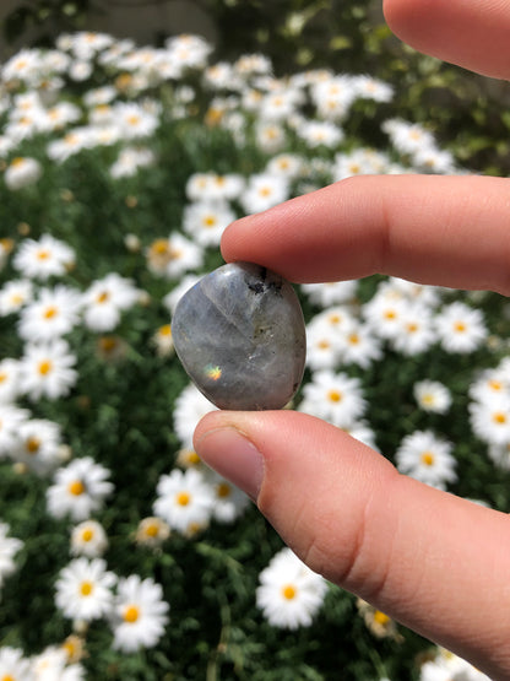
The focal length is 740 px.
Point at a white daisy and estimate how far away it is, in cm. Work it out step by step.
Pixel: (289, 592)
Endpoints: (281, 550), (297, 627)
Size in the image = √((297 - 281)² + (627 - 550)²) = 79 px
Real size ≈ 3.7 cm
Distance from the camera = focal length × real size / size in the image = 740 × 3.7 / 79 = 34.7 cm
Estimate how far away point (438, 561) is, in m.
0.214
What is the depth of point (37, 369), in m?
0.401
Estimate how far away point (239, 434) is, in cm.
23.7
